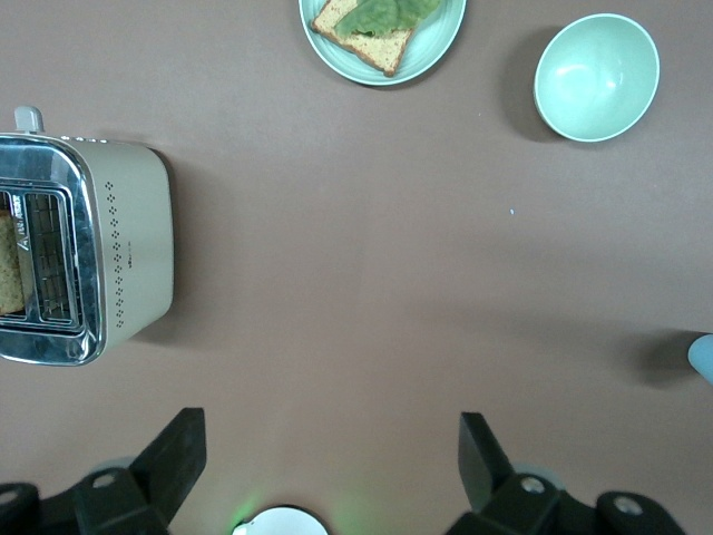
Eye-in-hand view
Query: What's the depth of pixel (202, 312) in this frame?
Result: 64.4 cm
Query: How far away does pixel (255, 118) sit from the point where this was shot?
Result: 57.3 cm
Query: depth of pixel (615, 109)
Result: 51.6 cm
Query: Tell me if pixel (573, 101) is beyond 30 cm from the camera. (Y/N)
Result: Y
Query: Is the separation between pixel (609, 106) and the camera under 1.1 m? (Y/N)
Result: Y
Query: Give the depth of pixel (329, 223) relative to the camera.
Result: 59.9 cm
